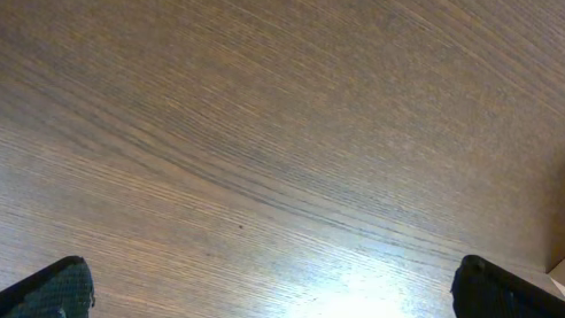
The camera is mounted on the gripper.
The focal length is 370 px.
Query: Which is closer to the camera if you compare the surface at (x=108, y=150) and the surface at (x=503, y=44)?
Result: The surface at (x=108, y=150)
Query: Depth reading at the surface at (x=547, y=159)?
Result: Approximately 0.329 m
Query: What's the depth to the surface at (x=412, y=164)?
Result: Approximately 0.300 m
Query: How far is the surface at (x=102, y=312) from me, looking through this camera?
Result: Approximately 0.279 m
Query: What's the camera's distance to the surface at (x=49, y=21)?
Result: Approximately 0.215 m
